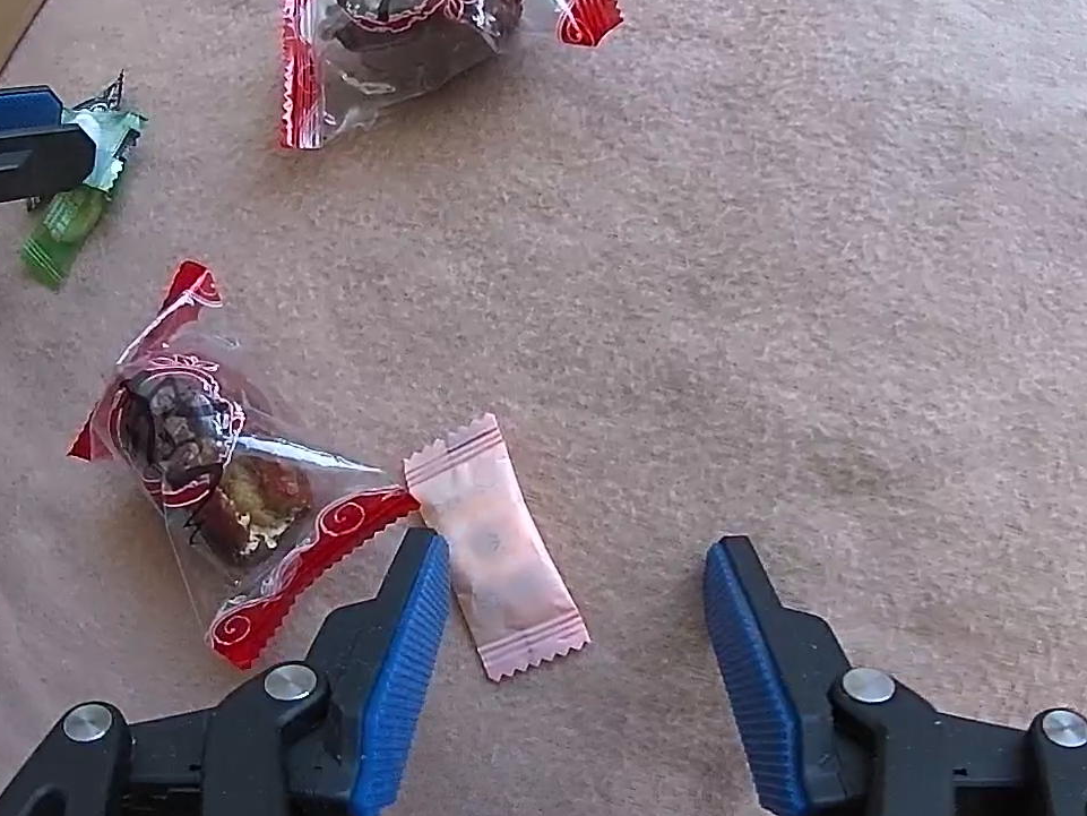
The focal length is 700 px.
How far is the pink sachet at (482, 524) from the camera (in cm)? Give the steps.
Real size ≈ 4.7 cm
Opposite edges: (445, 438), (541, 662)
Size in the image = √((541 − 445)² + (662 − 438)²) = 244 px
Depth = focal length × real size ÷ size in the image = 700 × 4.7 ÷ 244 = 13.5 cm
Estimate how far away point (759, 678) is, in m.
0.080
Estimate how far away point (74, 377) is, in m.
0.157
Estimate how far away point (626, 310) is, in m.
0.138
